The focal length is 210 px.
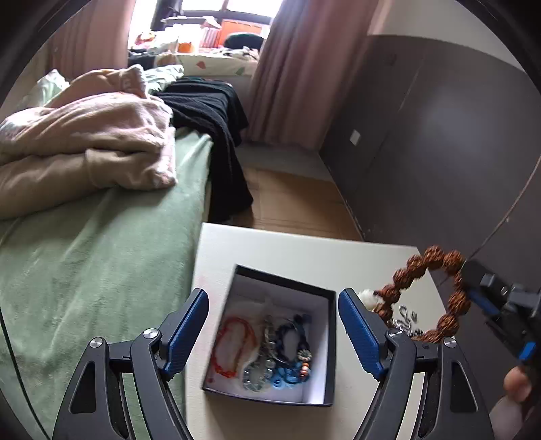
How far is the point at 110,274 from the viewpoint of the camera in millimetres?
189

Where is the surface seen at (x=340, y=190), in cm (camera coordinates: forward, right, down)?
(130.7, 45.6, -29.5)

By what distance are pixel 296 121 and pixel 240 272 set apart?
1.499 m

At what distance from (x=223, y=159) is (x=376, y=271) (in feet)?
1.735

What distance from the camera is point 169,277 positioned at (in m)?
0.220

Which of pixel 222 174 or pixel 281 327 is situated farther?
pixel 222 174

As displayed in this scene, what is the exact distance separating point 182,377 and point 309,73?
1.577m

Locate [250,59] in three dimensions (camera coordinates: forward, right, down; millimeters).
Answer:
(1061, -152, -1220)

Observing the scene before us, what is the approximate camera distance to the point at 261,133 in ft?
4.617

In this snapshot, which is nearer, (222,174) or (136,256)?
(136,256)

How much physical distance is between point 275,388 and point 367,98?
4.718 ft

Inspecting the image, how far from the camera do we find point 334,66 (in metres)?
1.024

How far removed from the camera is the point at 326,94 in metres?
1.190

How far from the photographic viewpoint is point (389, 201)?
2.876 feet

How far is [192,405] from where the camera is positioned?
132 millimetres

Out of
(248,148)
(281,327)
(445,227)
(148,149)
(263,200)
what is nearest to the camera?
(281,327)

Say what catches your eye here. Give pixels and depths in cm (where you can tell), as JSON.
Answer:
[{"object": "black box", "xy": [330, 345], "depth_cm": 16.4}, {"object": "green sheet", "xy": [101, 271], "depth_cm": 18.6}, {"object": "cream table", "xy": [304, 250], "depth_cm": 29.9}, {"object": "dark wall panel", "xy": [440, 152], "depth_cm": 57.7}, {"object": "pink blanket", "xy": [85, 142]}, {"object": "orange bracelet", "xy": [230, 349]}]

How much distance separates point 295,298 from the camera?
0.674 feet
